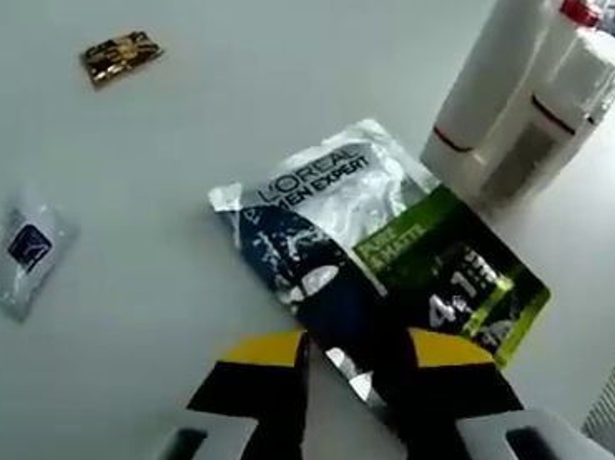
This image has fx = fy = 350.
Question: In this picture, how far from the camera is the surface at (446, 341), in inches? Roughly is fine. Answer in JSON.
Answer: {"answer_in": 4}

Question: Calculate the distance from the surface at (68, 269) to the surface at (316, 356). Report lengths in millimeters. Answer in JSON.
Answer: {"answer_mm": 125}

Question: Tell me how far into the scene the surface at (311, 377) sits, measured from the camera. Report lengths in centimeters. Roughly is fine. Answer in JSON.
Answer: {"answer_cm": 14}

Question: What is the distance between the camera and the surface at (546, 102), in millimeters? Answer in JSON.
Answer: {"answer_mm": 123}

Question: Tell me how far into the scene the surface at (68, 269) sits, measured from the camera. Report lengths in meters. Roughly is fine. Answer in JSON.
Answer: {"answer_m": 0.14}

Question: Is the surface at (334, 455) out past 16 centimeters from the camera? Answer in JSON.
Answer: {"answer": false}

